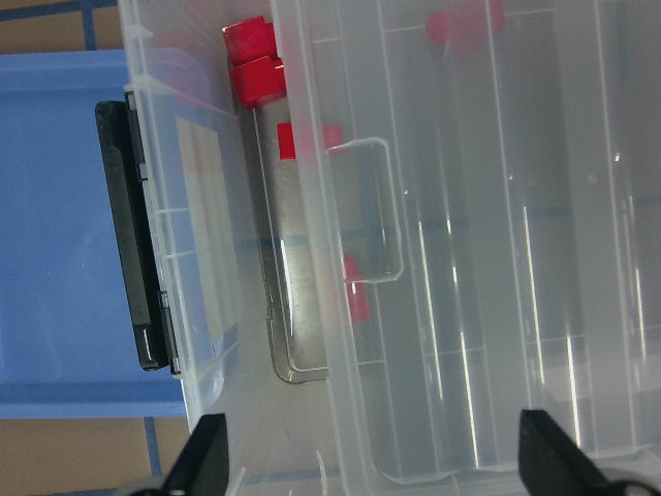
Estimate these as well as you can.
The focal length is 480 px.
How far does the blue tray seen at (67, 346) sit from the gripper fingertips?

Approx. 41.5 centimetres.

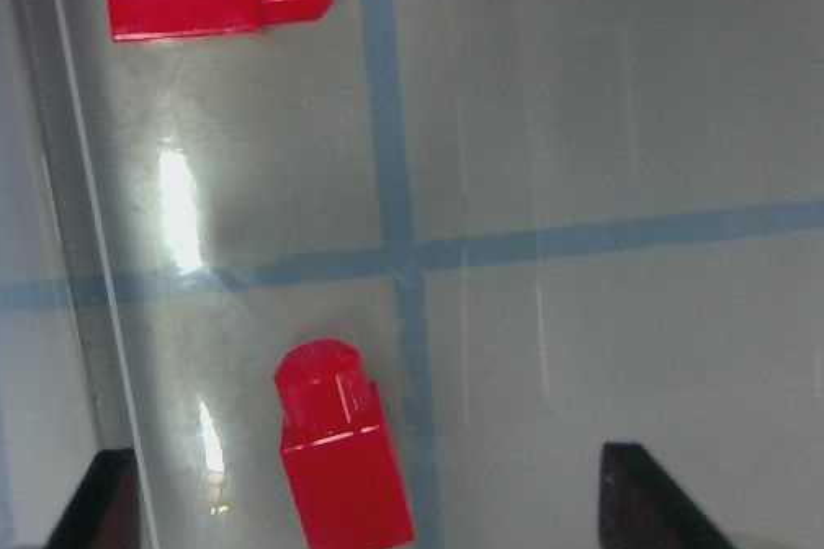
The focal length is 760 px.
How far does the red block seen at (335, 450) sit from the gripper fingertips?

Approx. 5.0 centimetres.

